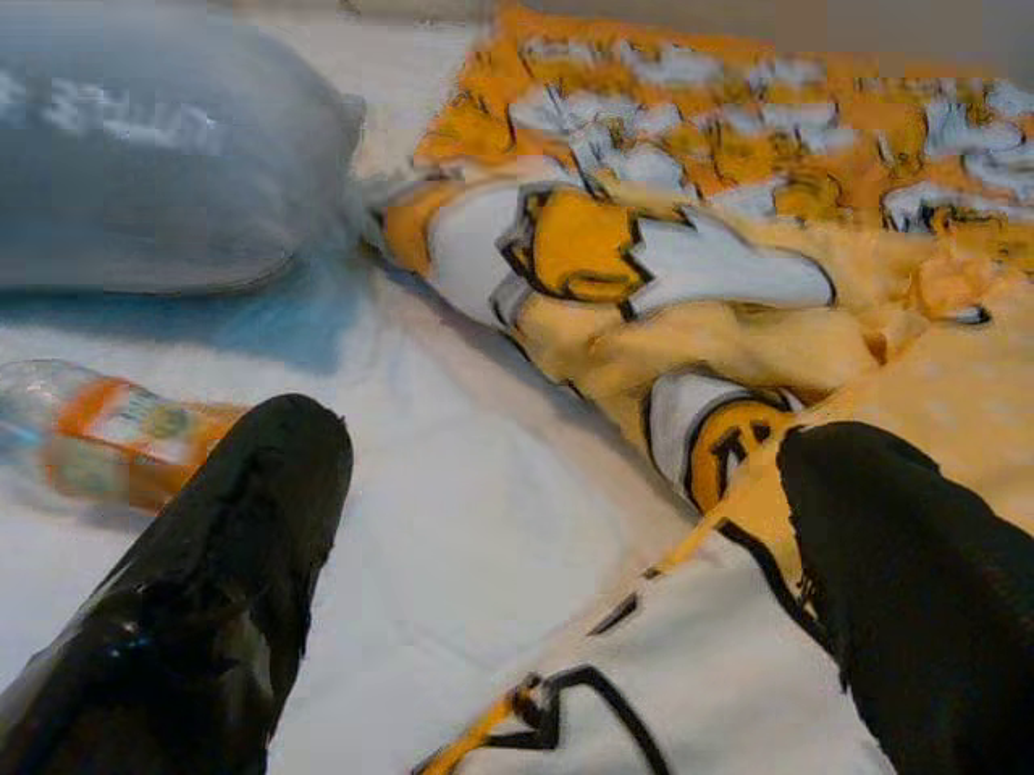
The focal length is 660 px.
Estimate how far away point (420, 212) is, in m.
0.40
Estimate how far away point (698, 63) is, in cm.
96.7
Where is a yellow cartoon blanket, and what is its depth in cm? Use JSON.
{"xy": [727, 276], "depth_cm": 32.7}
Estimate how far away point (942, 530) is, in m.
0.07
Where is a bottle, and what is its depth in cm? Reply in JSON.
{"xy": [97, 428], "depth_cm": 25.9}
